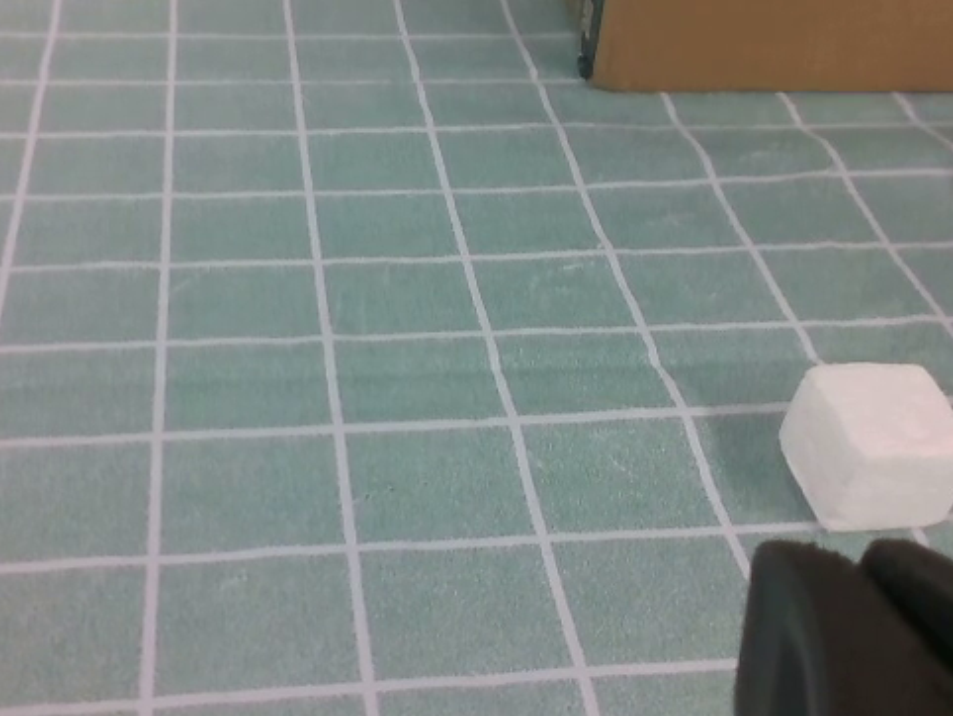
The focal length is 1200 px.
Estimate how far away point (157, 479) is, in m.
0.31
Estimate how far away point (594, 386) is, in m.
0.34
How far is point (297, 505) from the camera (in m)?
0.30
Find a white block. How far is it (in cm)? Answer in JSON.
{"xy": [874, 446], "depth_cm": 28.8}
